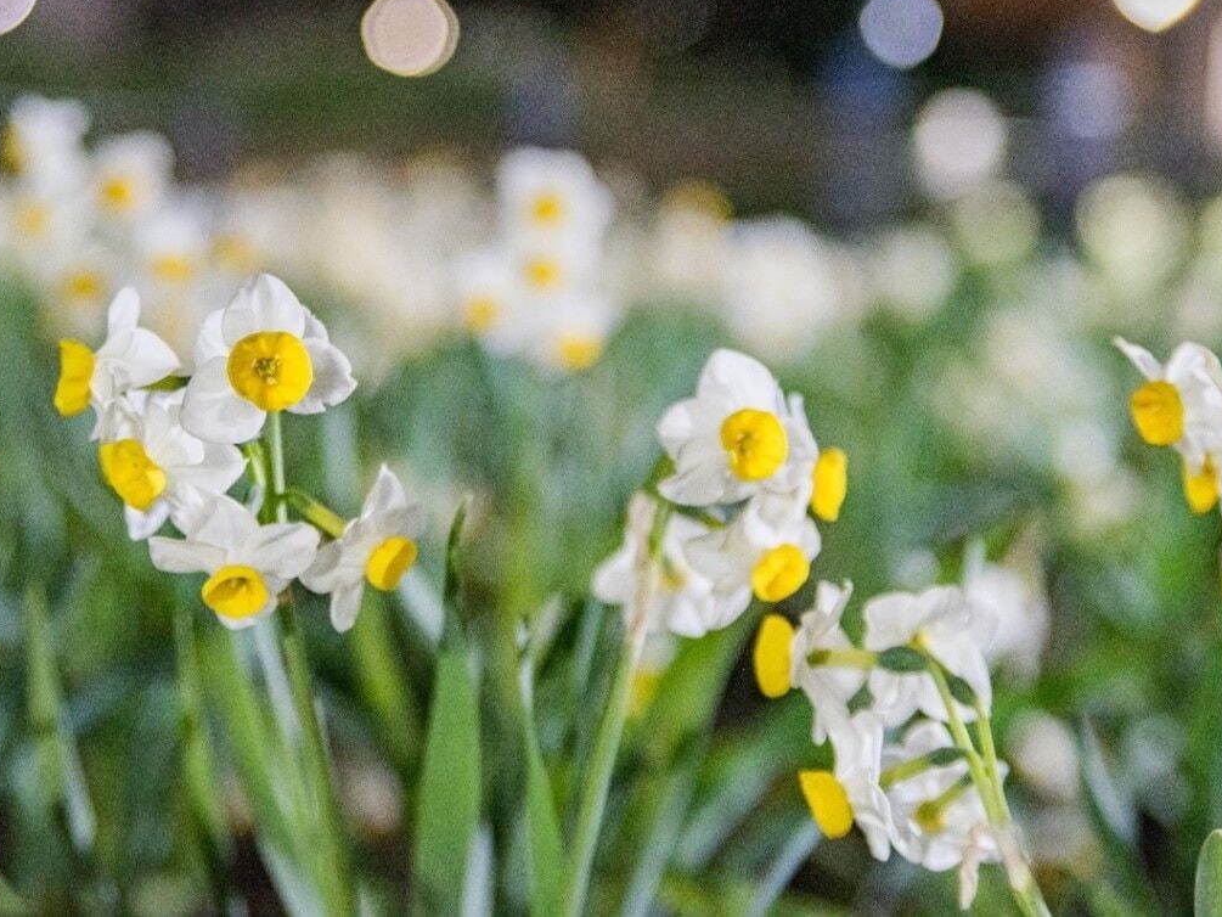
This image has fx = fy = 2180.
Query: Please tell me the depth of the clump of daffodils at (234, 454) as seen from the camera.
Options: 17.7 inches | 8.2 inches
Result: 17.7 inches
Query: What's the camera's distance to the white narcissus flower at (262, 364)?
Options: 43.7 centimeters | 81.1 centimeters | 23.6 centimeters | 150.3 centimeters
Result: 43.7 centimeters
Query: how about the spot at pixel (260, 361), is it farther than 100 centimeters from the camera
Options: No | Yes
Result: No
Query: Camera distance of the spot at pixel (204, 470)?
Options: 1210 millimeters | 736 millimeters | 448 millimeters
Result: 448 millimeters
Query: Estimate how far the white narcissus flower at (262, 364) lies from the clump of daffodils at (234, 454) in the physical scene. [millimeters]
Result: 23 millimeters
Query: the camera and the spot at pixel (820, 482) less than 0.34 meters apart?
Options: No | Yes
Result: No
